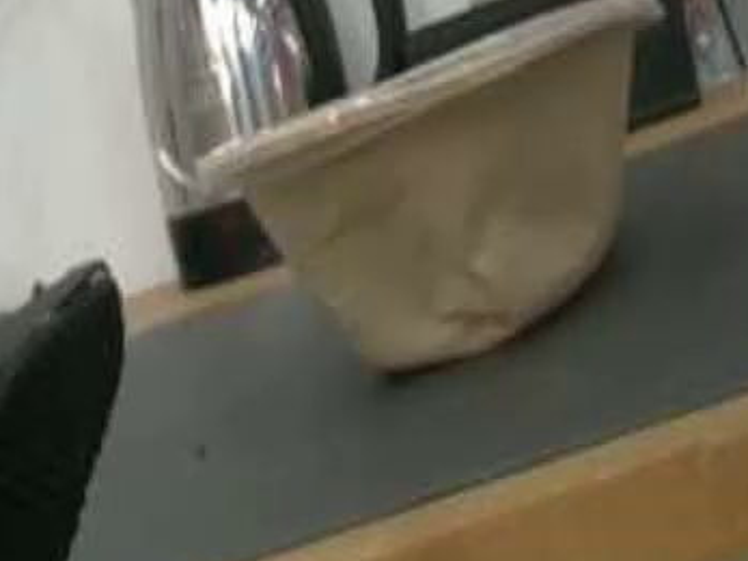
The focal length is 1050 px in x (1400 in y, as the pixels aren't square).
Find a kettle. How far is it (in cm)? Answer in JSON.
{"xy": [238, 35], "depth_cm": 78.6}
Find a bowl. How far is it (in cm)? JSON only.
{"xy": [445, 201], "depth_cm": 32.2}
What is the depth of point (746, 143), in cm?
58.6
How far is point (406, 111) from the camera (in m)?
0.299
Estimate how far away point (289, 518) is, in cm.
28.3
